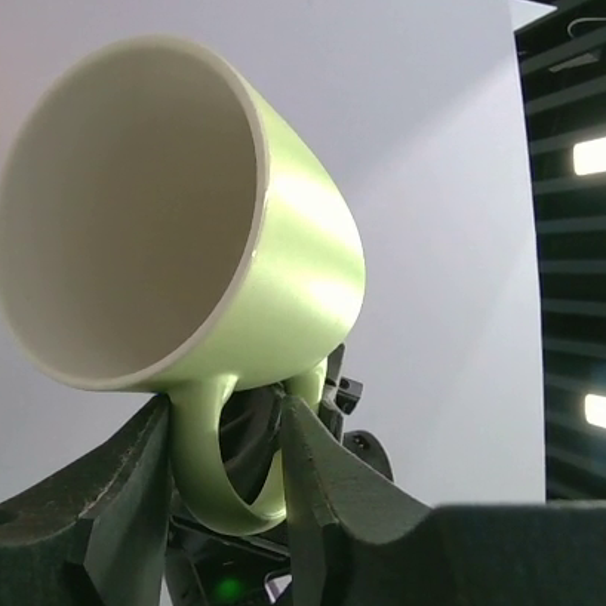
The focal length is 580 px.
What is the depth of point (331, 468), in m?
0.094
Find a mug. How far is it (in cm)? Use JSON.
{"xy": [177, 248], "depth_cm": 18.5}
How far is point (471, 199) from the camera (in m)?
0.816
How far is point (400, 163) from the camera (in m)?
0.781
